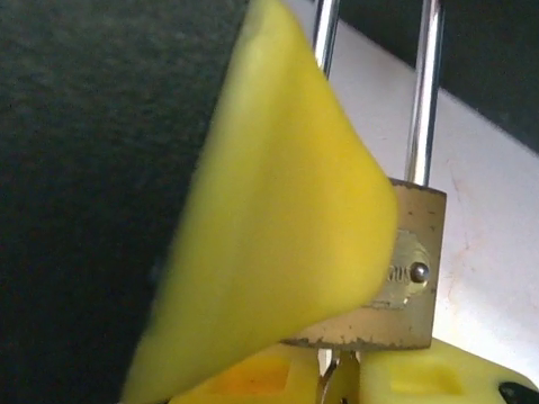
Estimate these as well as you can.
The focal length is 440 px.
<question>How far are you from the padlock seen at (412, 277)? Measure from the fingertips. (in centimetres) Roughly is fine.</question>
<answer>The distance separating the padlock seen at (412, 277) from the fingertips is 3 centimetres.</answer>
